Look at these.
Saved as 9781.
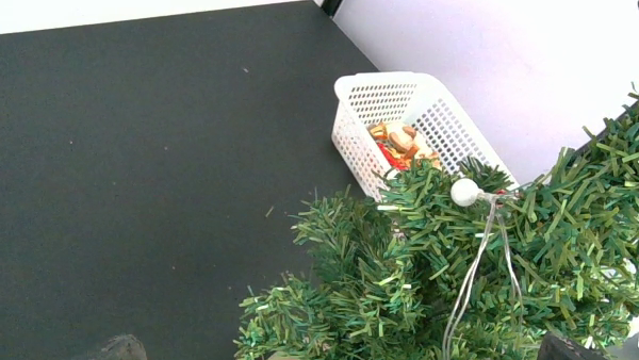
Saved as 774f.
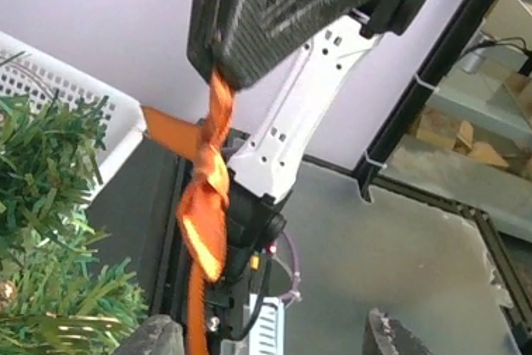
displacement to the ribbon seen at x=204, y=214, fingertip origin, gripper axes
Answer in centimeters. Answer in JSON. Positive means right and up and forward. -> {"right_cm": -1.7, "up_cm": 0.4, "forward_cm": 3.6}
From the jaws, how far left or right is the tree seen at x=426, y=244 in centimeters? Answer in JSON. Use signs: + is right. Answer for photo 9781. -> {"right_cm": 4.5}
